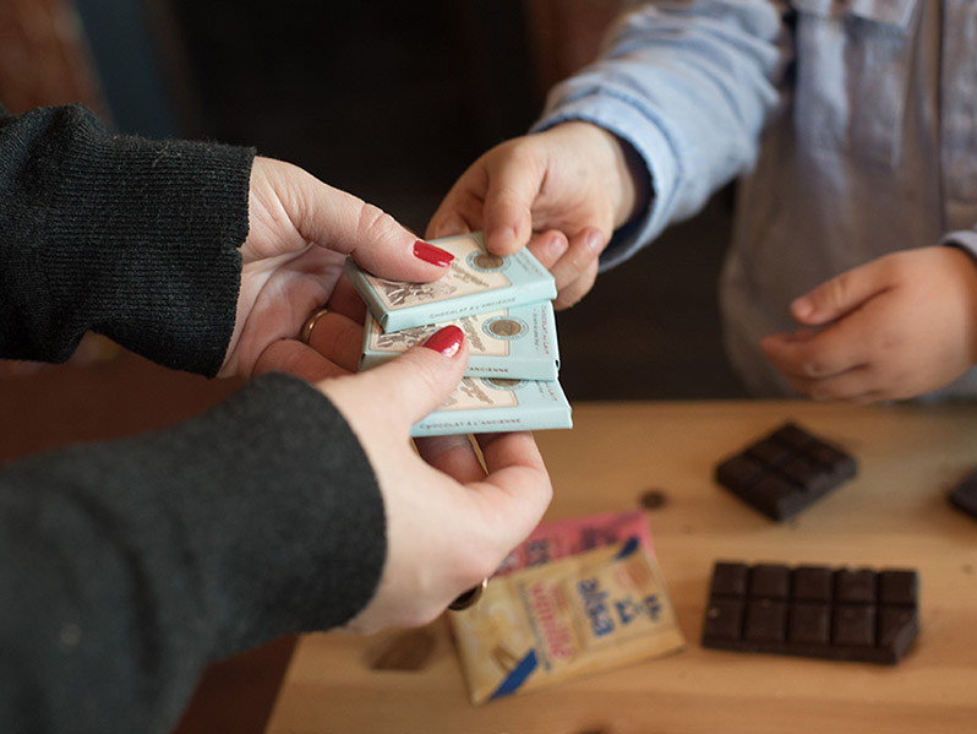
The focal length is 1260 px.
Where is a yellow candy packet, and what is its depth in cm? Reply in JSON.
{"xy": [565, 621], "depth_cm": 55.6}
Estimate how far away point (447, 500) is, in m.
0.426
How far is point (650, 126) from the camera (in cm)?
63.4
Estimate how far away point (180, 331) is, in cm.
51.7
